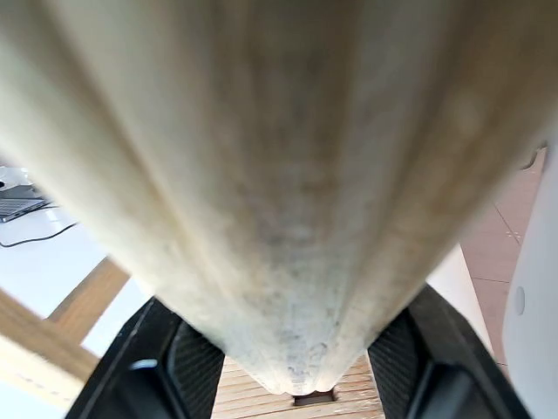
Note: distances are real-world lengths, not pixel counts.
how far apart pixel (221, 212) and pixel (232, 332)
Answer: ~1.3 in
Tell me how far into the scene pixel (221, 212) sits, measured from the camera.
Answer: ~1.8 in
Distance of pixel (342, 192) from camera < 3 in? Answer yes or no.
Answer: Yes
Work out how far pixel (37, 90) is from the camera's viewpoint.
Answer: ~1.4 in
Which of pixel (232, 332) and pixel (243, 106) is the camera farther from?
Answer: Pixel (232, 332)
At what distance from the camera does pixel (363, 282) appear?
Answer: ~2.2 in
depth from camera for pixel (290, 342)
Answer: ~2.6 in
